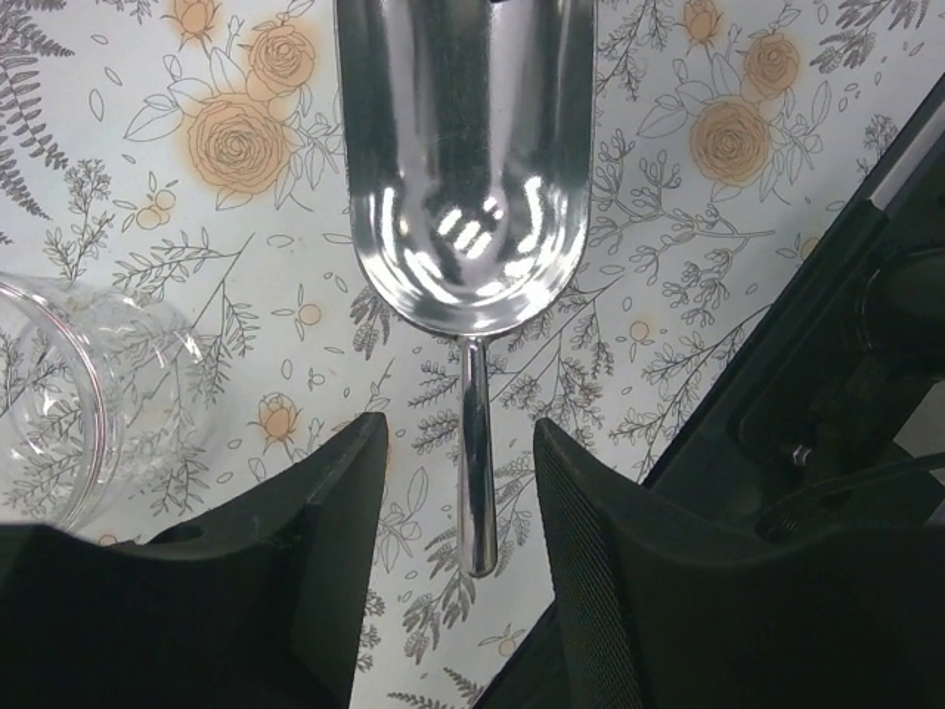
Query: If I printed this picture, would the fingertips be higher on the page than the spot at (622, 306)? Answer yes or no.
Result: no
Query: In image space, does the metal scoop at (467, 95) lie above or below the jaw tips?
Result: above
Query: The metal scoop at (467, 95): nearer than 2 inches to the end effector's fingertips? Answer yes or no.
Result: no
